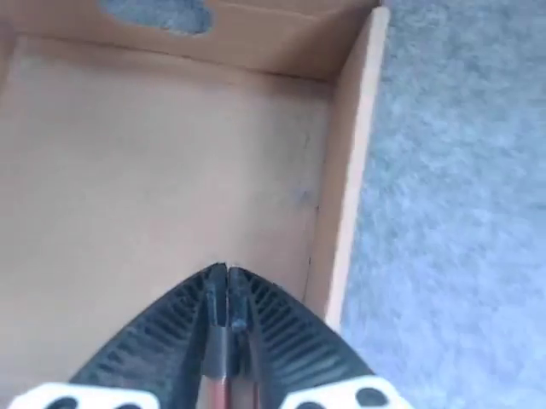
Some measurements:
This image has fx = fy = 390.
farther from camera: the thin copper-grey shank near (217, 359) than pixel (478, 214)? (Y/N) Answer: N
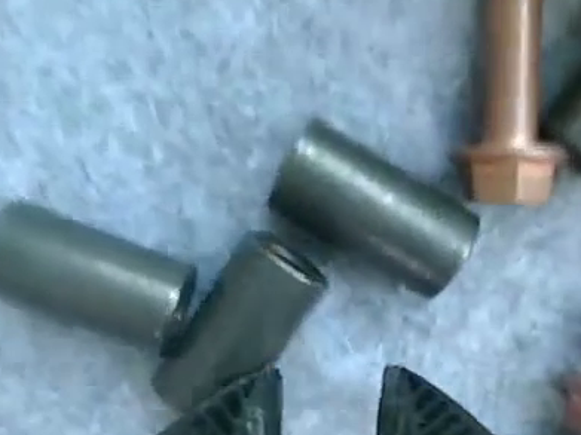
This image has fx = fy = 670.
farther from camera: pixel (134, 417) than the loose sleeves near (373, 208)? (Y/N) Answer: Y
